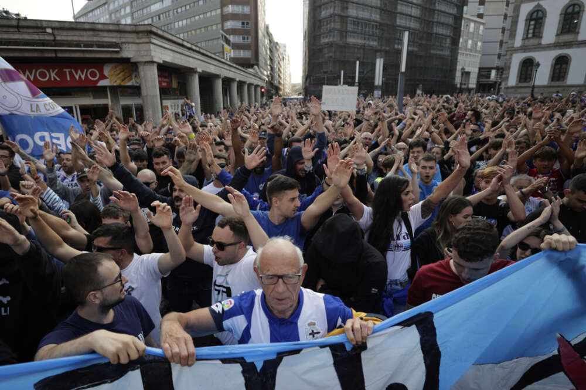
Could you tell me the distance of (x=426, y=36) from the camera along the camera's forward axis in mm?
63281

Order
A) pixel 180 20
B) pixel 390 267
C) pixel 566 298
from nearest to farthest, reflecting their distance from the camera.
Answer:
pixel 566 298 < pixel 390 267 < pixel 180 20

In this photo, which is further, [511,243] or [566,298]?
[511,243]

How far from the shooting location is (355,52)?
180ft

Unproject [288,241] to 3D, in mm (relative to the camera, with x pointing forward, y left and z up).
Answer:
(1927, 27, -283)

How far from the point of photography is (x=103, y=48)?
15289 mm

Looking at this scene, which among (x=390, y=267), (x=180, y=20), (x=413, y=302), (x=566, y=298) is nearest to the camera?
(x=566, y=298)

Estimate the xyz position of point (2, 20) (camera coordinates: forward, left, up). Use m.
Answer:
(13.30, 12.30, 7.36)

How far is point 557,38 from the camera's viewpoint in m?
36.8

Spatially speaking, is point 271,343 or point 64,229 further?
point 64,229

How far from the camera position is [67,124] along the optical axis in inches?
251

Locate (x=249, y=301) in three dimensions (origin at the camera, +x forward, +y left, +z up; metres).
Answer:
(1.88, 0.26, -0.64)

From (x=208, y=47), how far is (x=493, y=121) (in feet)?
193

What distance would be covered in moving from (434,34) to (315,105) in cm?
7157

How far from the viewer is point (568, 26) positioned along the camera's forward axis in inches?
1425

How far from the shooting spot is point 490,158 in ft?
18.9

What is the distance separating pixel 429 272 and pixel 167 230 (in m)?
2.06

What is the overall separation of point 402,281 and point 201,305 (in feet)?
7.20

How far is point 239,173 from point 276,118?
339 centimetres

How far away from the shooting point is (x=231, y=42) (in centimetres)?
5981

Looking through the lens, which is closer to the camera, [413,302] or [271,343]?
[271,343]

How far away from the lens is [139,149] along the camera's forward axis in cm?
647

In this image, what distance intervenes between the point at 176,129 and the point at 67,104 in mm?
12775
